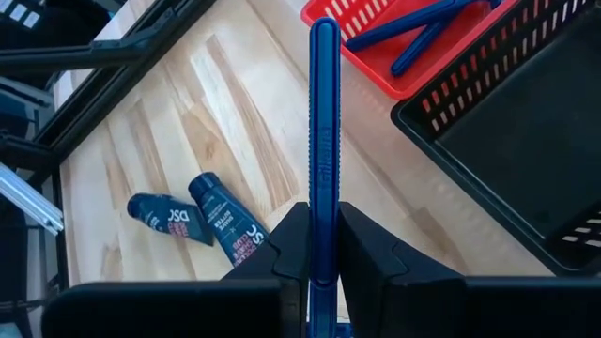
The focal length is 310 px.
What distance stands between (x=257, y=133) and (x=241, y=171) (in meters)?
0.04

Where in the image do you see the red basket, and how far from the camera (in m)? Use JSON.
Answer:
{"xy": [412, 56], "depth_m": 0.225}

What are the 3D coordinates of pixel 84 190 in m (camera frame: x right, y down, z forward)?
(-0.290, 0.028, 0.410)

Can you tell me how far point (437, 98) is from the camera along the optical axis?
182mm

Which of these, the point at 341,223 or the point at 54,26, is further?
the point at 54,26

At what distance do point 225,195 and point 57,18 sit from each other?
1.51m

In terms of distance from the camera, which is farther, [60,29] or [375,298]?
[60,29]

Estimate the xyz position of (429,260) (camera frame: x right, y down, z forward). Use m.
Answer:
(0.028, 0.020, 0.065)

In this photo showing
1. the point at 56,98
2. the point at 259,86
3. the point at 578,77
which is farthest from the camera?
the point at 56,98

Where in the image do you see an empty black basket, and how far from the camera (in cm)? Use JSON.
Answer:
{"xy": [526, 149], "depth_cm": 18.6}

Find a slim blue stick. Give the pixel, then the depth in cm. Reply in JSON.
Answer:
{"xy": [323, 141], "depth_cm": 9.8}

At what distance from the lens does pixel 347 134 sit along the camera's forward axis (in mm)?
248

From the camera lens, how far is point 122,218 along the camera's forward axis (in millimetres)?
355

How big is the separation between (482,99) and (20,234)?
9.248ft

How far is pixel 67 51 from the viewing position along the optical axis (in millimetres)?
358

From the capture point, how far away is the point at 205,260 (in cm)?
28.2

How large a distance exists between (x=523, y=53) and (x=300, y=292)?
0.704 feet

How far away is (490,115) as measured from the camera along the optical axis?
0.659ft

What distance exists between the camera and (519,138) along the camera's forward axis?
19.0cm

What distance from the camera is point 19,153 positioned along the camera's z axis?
16.40 inches
